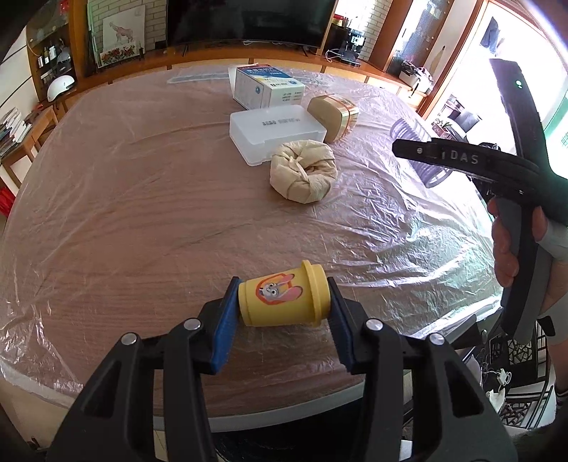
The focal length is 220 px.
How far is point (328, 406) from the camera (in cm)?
9.0
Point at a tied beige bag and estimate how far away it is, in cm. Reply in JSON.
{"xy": [302, 171], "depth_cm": 15.1}
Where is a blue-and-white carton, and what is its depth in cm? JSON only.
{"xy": [266, 87], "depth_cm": 17.8}
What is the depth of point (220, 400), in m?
0.091
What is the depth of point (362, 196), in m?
0.182
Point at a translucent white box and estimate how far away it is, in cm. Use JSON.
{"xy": [275, 132], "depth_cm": 16.9}
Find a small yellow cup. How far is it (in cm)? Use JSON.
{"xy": [282, 300], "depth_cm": 9.6}
